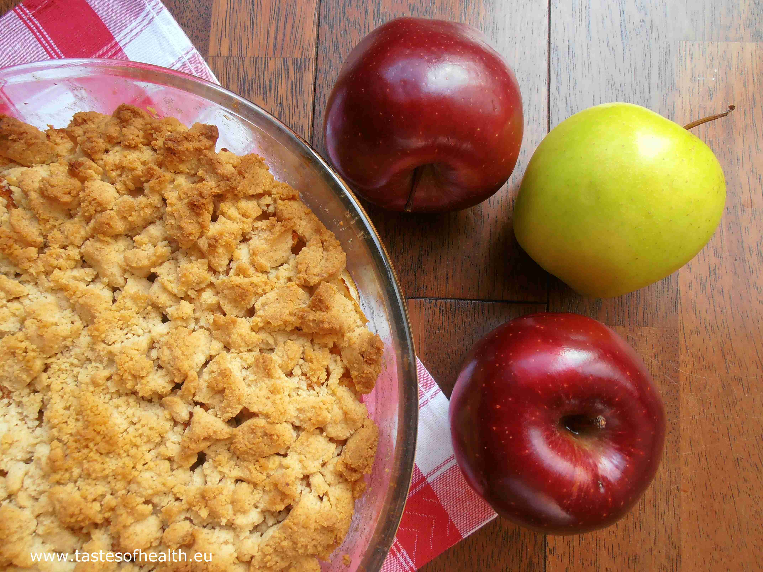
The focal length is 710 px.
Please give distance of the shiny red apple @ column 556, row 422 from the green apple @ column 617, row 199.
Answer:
3.1 inches
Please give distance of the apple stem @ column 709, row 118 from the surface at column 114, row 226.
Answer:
8.3 inches
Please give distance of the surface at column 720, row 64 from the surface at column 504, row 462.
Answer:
7.4 inches
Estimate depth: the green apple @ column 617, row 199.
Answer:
9.5 inches
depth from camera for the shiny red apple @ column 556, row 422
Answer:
9.2 inches
